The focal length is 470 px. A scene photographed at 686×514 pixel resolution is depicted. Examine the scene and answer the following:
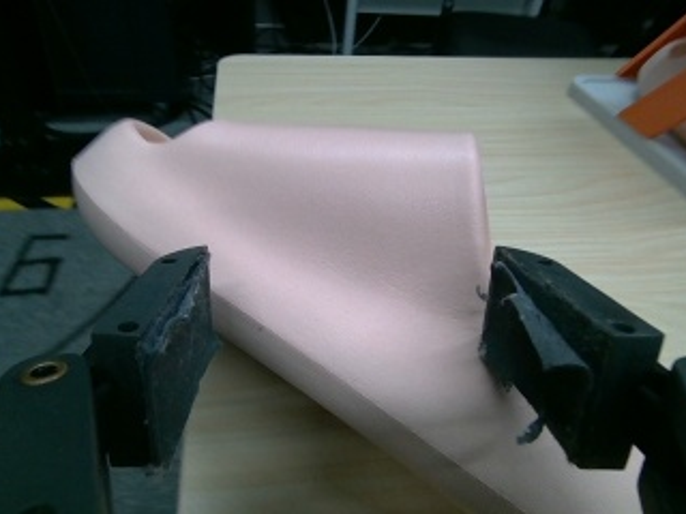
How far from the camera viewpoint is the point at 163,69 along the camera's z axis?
4.413 feet

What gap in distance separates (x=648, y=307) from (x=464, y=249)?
0.138 meters

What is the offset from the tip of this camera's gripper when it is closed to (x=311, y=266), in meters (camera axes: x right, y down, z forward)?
(-0.013, -0.004, 0.054)

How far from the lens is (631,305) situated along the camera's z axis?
244 mm

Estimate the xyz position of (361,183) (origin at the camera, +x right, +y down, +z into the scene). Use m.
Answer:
(0.007, -0.028, 0.179)

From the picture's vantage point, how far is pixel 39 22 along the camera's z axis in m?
1.157

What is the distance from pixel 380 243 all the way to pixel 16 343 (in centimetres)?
93.7

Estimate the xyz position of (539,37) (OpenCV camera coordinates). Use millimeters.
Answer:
(523, -589, 1280)

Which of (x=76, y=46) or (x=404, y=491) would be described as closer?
(x=404, y=491)

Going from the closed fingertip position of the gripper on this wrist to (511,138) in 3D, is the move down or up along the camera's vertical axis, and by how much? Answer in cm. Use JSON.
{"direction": "up", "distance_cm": 9.9}

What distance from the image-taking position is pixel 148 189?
18.3 cm

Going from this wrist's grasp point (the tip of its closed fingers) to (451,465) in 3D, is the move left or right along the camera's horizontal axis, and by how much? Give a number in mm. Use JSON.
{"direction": "right", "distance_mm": 22}

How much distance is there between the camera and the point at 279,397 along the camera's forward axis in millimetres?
185

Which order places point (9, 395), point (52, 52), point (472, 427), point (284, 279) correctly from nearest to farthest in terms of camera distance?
point (9, 395) < point (472, 427) < point (284, 279) < point (52, 52)

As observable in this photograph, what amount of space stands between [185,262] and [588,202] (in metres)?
0.290

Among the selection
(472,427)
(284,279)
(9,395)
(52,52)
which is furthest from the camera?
(52,52)

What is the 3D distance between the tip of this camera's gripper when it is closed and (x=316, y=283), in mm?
49

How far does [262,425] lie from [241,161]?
4.09 inches

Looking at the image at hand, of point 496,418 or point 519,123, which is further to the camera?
point 519,123

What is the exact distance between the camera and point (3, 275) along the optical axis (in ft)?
3.125

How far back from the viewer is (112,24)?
48.08 inches

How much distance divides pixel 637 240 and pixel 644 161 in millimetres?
105

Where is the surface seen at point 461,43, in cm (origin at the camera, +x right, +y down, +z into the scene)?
(29.7, -53.8, 119.4)

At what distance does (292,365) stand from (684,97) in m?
0.334

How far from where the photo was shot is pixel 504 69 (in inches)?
18.89

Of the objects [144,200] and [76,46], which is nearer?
[144,200]

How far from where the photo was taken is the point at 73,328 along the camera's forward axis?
2.886ft
